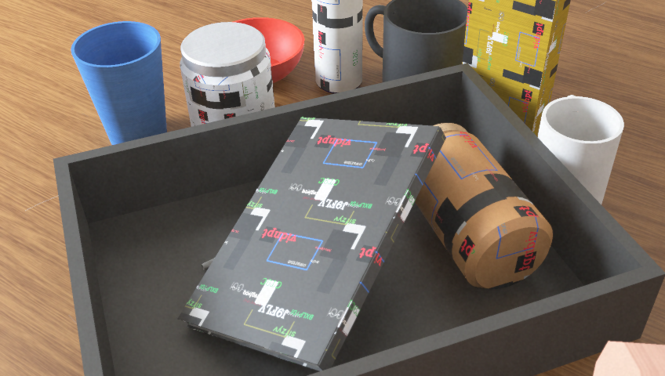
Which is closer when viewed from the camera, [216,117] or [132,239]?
[132,239]

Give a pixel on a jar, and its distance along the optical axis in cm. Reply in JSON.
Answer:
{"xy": [226, 72], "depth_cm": 71.6}

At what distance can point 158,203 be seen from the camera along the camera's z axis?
2.337 ft

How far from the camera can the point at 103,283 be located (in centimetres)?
64.3

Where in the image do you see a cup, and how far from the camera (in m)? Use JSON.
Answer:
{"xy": [125, 84], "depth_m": 0.714}

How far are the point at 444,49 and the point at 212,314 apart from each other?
370 mm

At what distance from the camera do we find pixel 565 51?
35.58 inches

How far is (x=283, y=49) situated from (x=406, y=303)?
0.40 metres

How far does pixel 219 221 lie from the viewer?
2.285 ft

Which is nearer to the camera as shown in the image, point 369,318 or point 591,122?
point 369,318

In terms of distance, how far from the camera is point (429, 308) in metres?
0.61

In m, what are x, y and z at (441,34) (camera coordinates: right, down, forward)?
(0.109, -0.154, 0.762)

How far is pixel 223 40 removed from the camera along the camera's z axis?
0.74 meters

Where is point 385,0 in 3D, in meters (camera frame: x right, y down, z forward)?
(0.070, -0.250, 1.009)

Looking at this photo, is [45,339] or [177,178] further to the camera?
[177,178]

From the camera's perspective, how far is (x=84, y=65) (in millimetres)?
703

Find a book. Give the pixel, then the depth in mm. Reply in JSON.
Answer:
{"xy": [314, 238], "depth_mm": 583}

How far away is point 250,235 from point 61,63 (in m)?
0.43

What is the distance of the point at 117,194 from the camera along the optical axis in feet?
2.26

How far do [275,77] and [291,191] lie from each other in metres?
0.24
